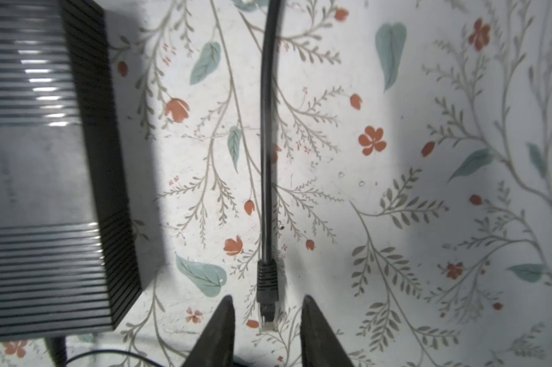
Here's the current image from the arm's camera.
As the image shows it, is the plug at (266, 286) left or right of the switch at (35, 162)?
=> Right.
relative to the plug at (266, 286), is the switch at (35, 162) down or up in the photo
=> Up.
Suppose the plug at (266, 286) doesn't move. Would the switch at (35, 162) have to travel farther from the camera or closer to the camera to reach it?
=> Farther.
